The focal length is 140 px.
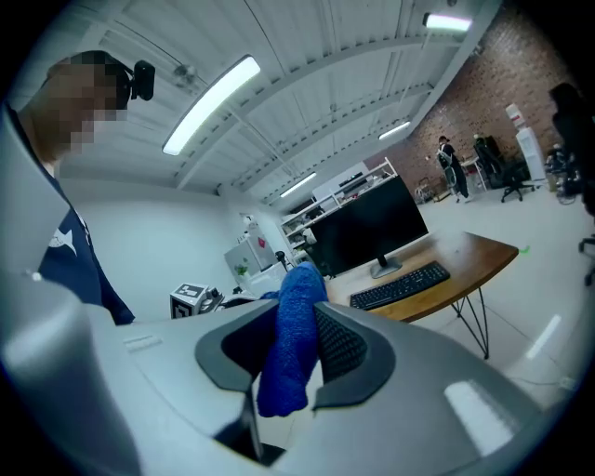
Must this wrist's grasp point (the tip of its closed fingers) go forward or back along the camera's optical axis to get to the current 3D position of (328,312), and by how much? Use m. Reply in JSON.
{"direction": "back", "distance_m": 0.025}

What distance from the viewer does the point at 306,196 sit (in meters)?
4.564

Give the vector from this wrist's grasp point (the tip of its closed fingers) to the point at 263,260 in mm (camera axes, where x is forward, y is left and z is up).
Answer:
(1855, 496, -324)

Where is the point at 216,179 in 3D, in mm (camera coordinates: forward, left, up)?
(2427, 1619, 1074)

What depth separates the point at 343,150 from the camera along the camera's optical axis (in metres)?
3.845

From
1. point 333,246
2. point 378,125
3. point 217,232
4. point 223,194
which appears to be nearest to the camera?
point 333,246

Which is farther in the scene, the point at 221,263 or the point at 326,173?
the point at 326,173

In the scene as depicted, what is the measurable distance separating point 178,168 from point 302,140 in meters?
2.366

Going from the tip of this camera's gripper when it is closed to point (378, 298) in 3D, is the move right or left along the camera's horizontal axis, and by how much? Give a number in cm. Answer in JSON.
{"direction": "right", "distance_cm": 34.3}

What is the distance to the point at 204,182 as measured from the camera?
7.494 feet

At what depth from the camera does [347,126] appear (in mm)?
2756

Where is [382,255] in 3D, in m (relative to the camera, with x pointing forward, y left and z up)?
(0.728, -0.479, -0.118)

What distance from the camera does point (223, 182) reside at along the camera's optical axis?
8.666 feet

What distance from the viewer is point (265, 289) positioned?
1.333 metres

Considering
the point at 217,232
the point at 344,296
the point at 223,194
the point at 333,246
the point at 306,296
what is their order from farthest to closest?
the point at 223,194, the point at 217,232, the point at 333,246, the point at 344,296, the point at 306,296

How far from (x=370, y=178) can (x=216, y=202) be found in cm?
424.1

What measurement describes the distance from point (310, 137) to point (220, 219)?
2444mm

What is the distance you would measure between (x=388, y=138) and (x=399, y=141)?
0.583 meters

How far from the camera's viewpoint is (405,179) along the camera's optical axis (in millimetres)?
3963

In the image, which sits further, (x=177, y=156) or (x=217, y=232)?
(x=217, y=232)

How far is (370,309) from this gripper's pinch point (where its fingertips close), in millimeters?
561

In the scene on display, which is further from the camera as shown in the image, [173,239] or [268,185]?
[268,185]

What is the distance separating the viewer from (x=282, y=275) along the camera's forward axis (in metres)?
1.393

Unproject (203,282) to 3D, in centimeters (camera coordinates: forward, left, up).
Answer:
(155.5, 122.9, -61.5)

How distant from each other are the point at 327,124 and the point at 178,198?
3040 millimetres

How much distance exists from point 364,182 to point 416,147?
99.91 inches

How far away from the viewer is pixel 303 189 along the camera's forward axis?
14.305 ft
